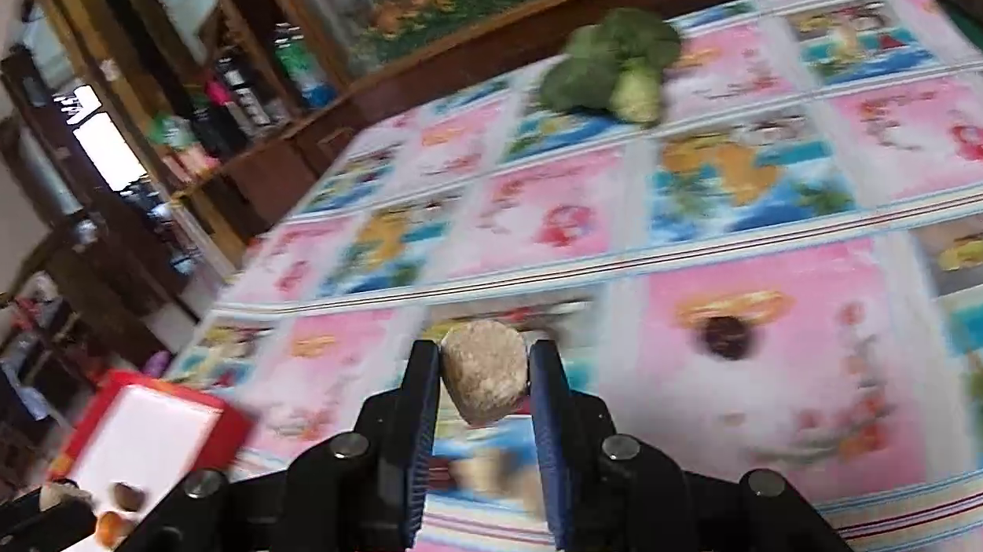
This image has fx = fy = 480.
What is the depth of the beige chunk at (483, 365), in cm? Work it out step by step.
Physical size ≈ 2.8 cm
Edge pixels: (479, 320), (490, 423)
Apparent size = √((490 − 479)² + (423 − 320)²) = 104 px
Depth = focal length × physical size / apparent size = 480 × 2.8 / 104 = 12.9 cm
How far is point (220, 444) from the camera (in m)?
0.270
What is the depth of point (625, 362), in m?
0.209
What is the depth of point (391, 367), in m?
0.285
